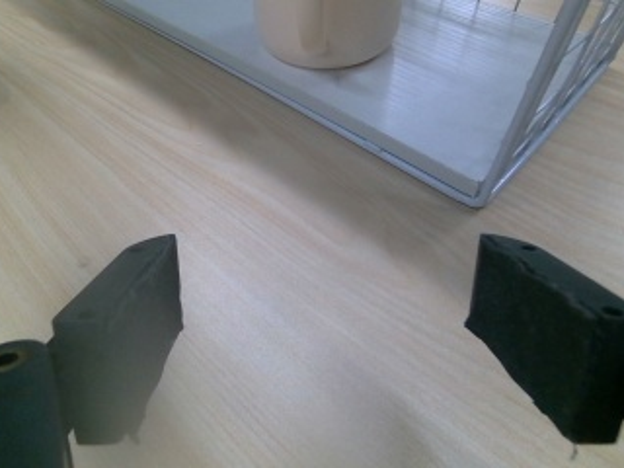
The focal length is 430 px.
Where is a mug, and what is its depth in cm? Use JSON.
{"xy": [326, 30], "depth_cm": 21.4}
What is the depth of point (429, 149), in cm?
19.5
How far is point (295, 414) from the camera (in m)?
0.141
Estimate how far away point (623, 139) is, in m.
0.217
